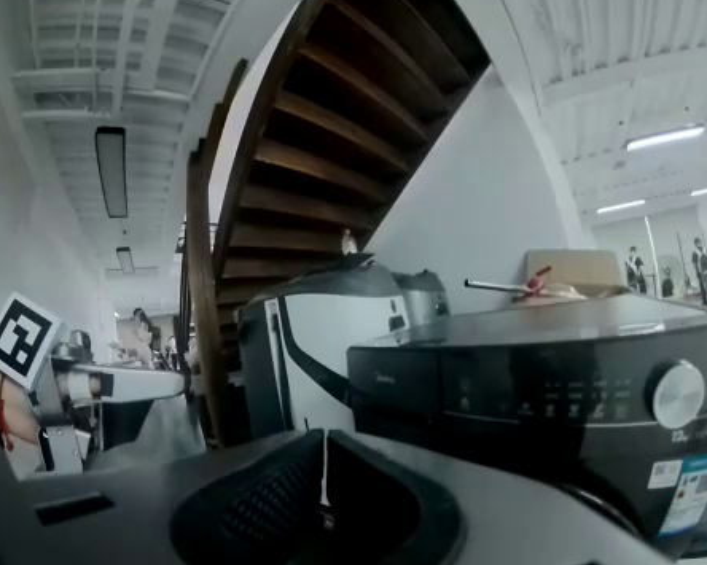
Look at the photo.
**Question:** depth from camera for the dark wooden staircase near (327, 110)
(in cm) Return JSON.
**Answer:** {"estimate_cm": 126.2}

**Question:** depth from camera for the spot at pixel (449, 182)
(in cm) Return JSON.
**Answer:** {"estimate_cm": 176.3}

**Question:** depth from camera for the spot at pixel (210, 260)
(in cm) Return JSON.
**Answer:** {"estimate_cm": 155.3}

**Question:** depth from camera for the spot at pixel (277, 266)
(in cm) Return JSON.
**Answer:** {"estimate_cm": 189.3}

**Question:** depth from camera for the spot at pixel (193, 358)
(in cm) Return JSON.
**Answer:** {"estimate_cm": 169.5}

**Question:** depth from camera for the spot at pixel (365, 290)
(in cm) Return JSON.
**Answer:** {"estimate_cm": 77.4}

